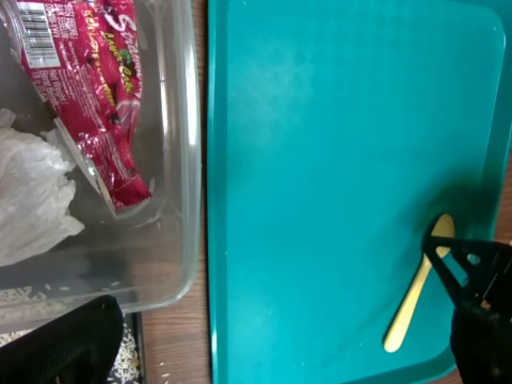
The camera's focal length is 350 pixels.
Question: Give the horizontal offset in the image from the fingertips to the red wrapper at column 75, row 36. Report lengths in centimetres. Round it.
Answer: Roughly 13 centimetres left for the red wrapper at column 75, row 36.

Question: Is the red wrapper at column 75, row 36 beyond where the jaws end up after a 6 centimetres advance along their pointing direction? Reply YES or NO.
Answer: YES.

